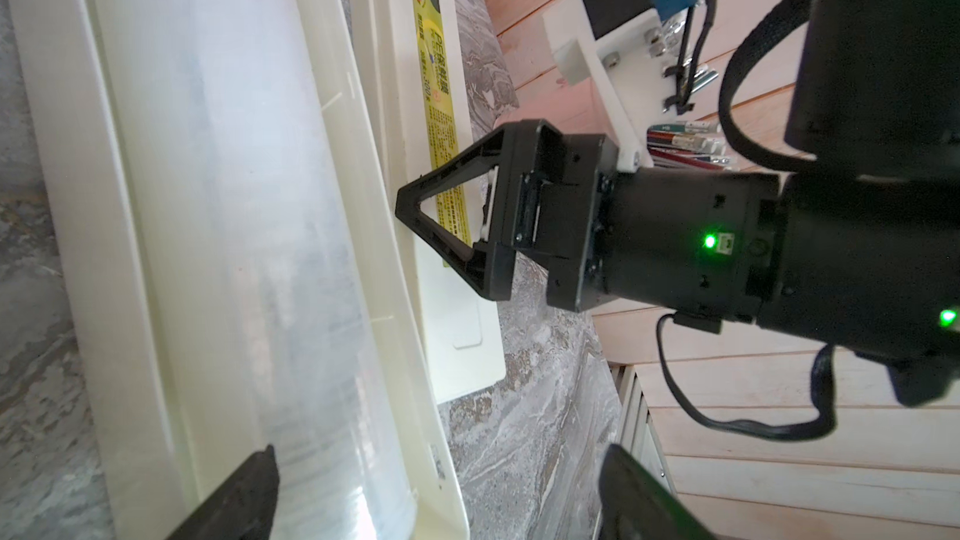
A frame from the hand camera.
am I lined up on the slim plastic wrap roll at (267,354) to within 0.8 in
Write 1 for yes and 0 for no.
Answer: 0
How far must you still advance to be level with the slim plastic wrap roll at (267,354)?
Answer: The remaining forward travel before the fingers are even with the slim plastic wrap roll at (267,354) is 1.5 cm.
